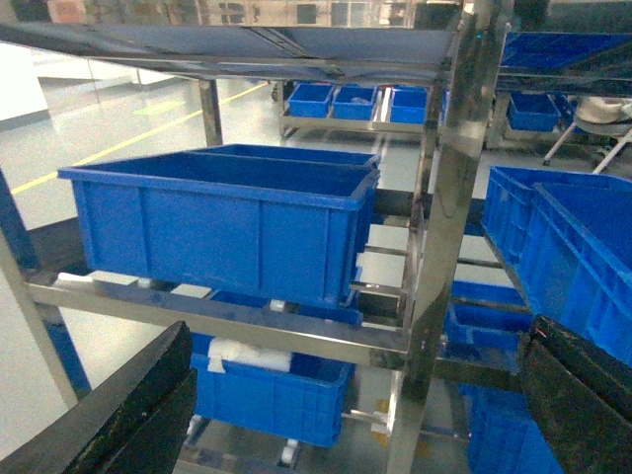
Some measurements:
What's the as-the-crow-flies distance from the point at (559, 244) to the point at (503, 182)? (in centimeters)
approx. 42.5 centimeters

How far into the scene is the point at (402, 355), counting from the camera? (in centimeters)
approx. 52.5 centimeters

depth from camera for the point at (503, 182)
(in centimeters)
approx. 93.9 centimeters

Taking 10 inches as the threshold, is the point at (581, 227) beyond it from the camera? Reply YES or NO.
YES

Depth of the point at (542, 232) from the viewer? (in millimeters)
approx. 626 millimeters

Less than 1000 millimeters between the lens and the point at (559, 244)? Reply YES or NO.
YES

